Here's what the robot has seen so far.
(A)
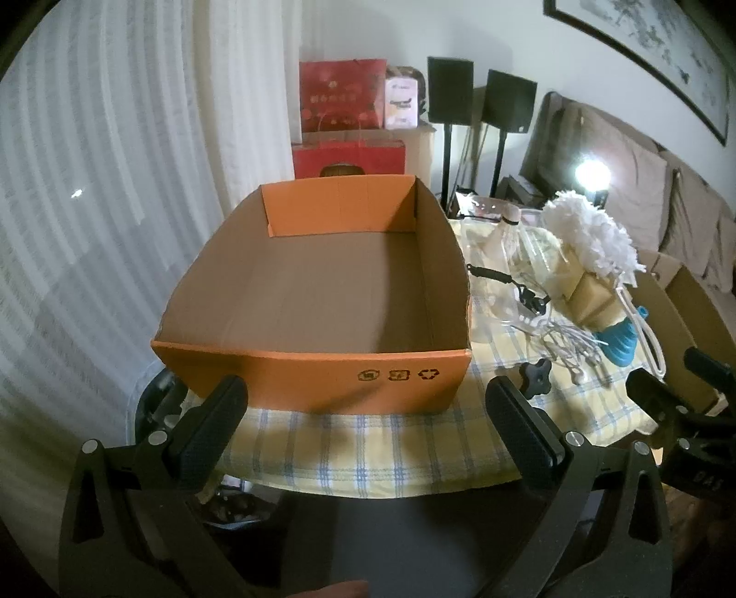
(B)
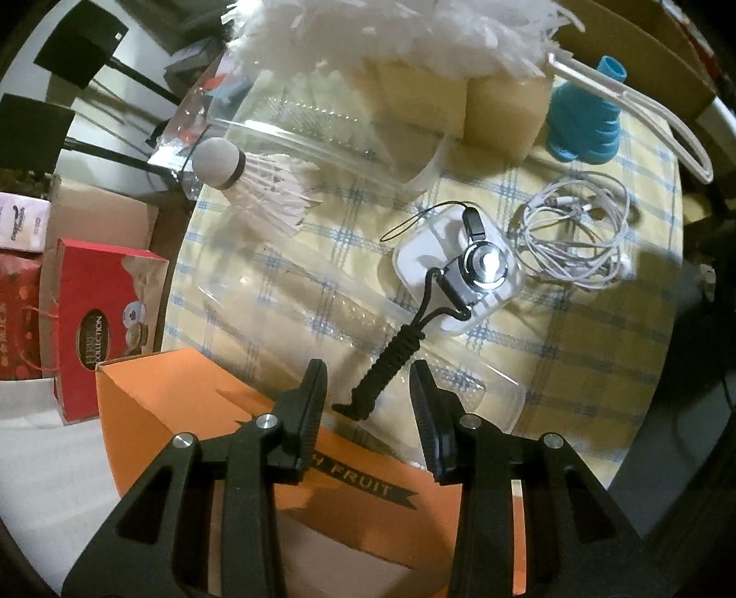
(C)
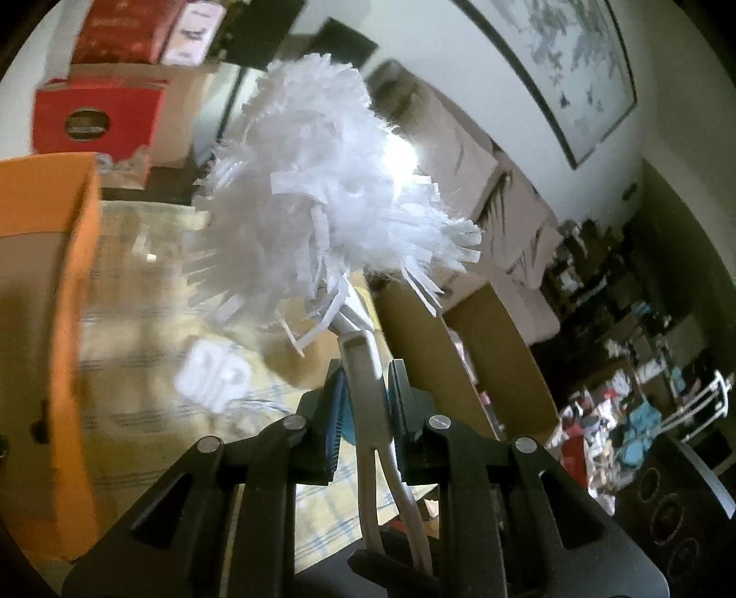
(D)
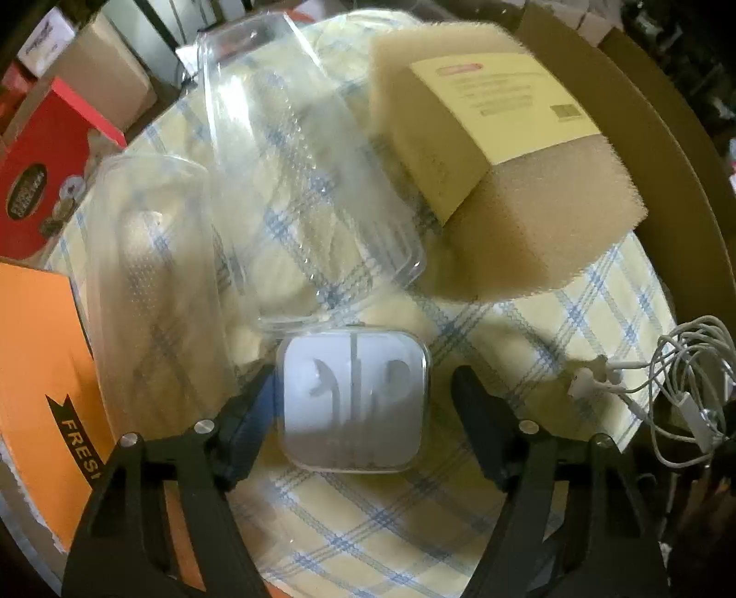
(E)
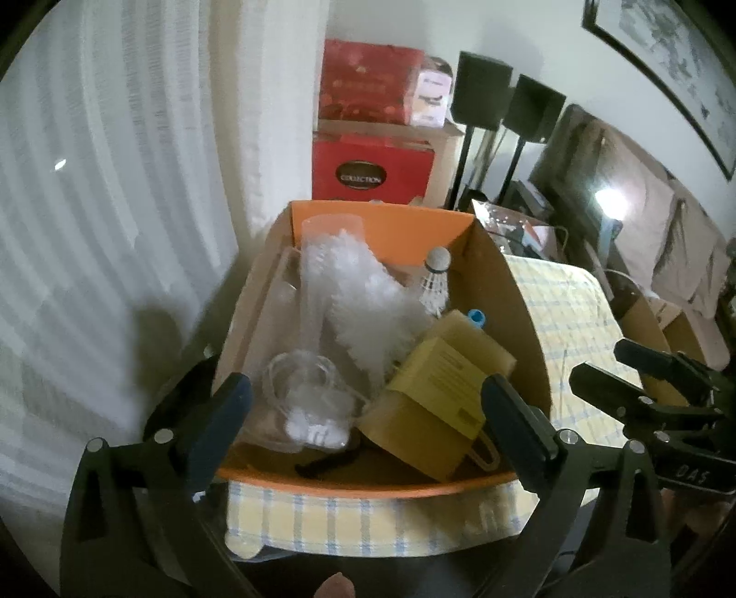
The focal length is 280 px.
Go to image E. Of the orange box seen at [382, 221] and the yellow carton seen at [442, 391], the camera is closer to the yellow carton.
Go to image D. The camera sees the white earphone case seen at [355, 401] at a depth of 11.1 cm.
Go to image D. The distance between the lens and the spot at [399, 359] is 11.3 cm.
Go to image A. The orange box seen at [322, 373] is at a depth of 17.8 cm.
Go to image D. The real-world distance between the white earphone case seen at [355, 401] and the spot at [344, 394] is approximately 0.6 cm.
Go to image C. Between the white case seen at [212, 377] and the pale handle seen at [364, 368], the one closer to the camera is the pale handle.
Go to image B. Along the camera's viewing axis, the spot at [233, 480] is 5.1 cm out.
